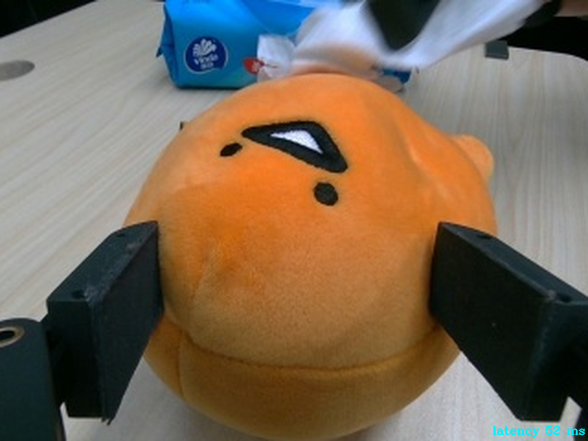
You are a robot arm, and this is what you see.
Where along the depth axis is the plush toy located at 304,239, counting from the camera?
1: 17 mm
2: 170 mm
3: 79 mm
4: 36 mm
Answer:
3
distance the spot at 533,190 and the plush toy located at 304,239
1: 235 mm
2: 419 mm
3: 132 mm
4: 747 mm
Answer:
1
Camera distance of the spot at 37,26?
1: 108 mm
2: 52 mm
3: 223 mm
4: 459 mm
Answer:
4
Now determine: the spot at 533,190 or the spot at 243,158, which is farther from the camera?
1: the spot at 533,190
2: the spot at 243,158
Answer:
1
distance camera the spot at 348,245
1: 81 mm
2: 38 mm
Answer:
1
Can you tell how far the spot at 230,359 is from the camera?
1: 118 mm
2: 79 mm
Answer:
2
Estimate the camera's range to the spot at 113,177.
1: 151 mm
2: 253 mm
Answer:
2
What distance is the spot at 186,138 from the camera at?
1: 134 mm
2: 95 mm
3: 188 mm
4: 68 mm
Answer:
2
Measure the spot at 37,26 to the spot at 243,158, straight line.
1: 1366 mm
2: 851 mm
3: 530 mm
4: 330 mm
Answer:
3
